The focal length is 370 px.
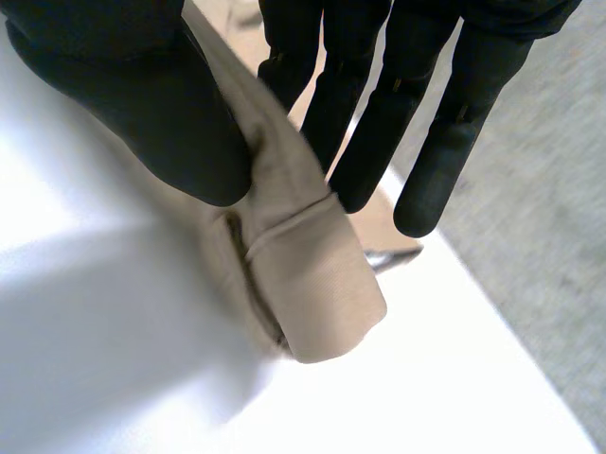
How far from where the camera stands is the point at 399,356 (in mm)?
292

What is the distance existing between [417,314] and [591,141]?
373 millimetres

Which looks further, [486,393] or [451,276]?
[451,276]

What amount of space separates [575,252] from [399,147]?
30.1 centimetres

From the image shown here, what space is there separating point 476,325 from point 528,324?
16.6 cm

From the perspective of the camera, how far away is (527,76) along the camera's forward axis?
527 millimetres

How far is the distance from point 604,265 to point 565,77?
0.265 metres

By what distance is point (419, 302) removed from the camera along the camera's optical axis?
1.251 feet

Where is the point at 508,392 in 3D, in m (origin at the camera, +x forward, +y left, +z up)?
(0.425, -0.241, -0.194)

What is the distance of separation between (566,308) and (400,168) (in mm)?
325

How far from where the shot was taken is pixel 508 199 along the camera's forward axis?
562 mm

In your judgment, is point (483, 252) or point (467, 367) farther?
point (483, 252)

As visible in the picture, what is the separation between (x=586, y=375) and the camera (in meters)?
0.540

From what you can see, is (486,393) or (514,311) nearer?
(486,393)

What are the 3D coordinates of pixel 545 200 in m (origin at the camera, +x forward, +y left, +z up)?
(0.537, -0.357, 0.035)

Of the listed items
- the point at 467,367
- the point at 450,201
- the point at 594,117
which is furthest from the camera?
the point at 450,201

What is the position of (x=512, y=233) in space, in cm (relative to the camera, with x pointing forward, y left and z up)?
(56.5, -32.5, -1.4)

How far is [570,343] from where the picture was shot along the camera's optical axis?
0.545 meters

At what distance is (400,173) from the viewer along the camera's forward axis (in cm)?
63.6

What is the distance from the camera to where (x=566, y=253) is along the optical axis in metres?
0.533

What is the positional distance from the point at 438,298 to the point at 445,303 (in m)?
0.013

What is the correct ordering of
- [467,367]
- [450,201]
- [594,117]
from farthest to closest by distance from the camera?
[450,201] → [594,117] → [467,367]

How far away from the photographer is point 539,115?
526 millimetres
